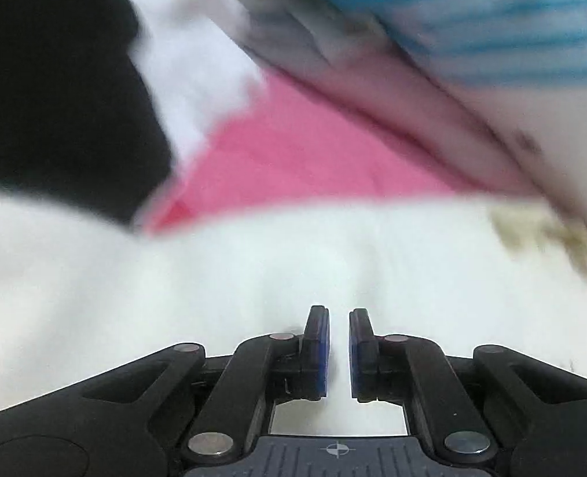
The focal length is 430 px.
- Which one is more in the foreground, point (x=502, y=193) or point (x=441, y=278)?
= point (x=441, y=278)
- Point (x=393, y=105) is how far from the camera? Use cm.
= 33.1
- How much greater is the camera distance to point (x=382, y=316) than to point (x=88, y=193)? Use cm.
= 4.9
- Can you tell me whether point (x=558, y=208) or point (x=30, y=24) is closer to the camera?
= point (x=30, y=24)
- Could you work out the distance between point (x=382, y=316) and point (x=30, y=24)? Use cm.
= 18.5
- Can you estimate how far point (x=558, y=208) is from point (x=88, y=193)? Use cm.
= 36.3
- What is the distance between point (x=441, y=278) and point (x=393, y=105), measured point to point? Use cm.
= 16.4
